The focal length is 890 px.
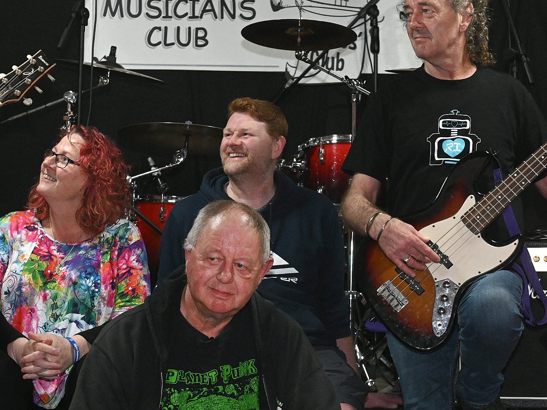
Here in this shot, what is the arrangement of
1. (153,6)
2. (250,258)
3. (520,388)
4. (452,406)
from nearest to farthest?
(250,258) → (452,406) → (520,388) → (153,6)

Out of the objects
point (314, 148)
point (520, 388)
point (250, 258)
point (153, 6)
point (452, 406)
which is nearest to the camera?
point (250, 258)

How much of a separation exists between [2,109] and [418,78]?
10.4 feet

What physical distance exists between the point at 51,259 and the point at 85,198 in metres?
0.27

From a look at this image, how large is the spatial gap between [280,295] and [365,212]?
1.47 feet

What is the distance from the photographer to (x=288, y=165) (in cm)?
473

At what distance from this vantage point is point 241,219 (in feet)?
7.98

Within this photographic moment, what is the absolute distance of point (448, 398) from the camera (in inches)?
121

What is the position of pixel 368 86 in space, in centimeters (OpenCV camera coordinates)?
(57, -71, 529)

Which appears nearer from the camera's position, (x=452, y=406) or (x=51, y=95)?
(x=452, y=406)

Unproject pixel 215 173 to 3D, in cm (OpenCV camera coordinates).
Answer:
(-24, -13, 378)

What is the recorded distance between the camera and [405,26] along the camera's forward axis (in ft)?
15.9

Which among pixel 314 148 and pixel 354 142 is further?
pixel 314 148

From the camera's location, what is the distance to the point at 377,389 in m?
3.78

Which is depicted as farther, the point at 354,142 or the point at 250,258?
the point at 354,142

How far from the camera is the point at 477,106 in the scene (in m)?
3.32

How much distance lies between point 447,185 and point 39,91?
1719mm

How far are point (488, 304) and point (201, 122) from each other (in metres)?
2.93

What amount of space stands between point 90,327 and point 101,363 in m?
0.91

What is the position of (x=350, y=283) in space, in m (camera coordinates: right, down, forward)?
(0.35, 0.36, 4.00)

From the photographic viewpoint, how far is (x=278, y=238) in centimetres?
345

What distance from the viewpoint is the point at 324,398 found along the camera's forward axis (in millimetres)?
2361

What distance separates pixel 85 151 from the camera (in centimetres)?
343
